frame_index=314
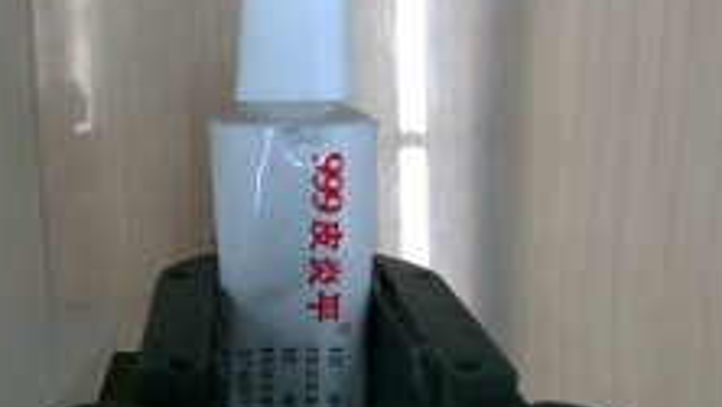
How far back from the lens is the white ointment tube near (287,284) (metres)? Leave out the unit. 0.09
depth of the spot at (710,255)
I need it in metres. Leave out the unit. 0.16
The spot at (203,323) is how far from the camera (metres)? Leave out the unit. 0.08
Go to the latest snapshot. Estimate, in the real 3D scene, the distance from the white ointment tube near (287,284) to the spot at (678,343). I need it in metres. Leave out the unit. 0.10
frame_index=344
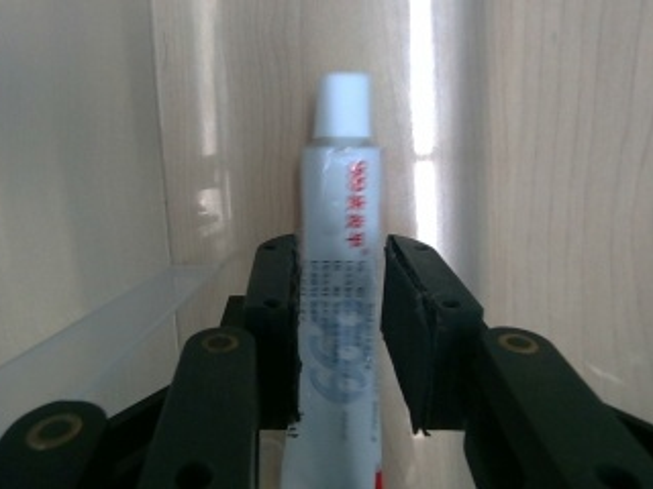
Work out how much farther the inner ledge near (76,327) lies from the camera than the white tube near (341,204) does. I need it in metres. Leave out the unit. 0.04
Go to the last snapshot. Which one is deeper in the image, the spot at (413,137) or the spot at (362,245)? spot at (413,137)
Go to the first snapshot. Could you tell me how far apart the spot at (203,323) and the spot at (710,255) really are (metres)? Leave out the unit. 0.12
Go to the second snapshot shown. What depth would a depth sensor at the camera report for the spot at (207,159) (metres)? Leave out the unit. 0.13
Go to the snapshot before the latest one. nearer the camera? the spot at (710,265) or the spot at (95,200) spot at (95,200)
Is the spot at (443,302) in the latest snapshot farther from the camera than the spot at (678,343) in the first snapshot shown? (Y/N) N
